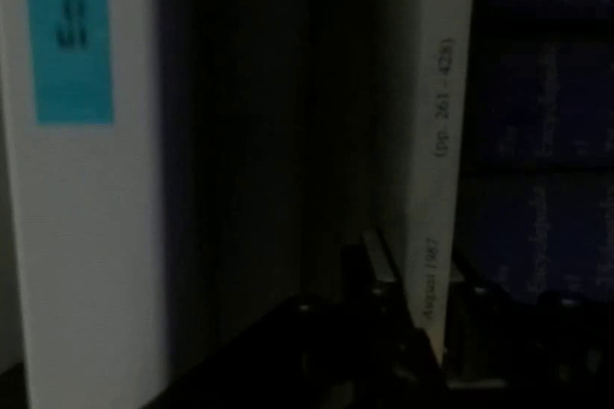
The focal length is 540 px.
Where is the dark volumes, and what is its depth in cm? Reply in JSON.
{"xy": [566, 99], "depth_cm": 18.9}
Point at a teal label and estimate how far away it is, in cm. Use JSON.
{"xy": [73, 83], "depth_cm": 8.4}
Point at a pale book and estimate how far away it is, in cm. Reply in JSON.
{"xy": [441, 121], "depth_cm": 11.9}
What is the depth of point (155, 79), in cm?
8.6
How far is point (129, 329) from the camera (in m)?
0.092
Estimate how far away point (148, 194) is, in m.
0.088
